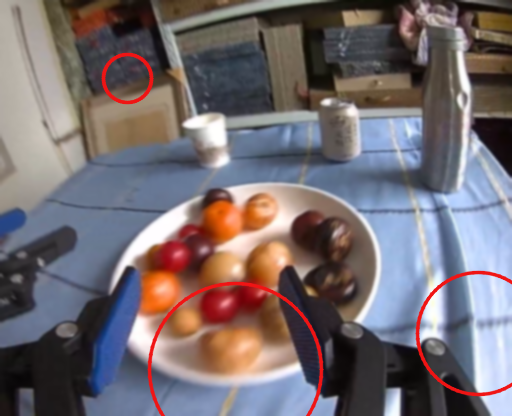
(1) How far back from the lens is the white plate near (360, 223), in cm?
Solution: Estimated at 28.1 cm.
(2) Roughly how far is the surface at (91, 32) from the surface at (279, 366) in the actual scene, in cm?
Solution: It's about 176.9 cm.
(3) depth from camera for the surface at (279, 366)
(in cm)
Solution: About 18.6 cm from the camera.
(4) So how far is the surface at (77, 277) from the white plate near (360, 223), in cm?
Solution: Around 34.5 cm, point to point.
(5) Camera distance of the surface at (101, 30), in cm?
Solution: Looks like 125.1 cm.
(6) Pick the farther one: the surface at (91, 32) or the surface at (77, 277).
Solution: the surface at (91, 32)
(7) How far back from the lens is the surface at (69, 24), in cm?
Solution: Around 121.6 cm.
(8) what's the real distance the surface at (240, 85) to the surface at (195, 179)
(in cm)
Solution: Best guess: 94.2 cm.
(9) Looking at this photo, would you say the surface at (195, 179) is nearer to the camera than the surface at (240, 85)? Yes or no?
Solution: Yes.
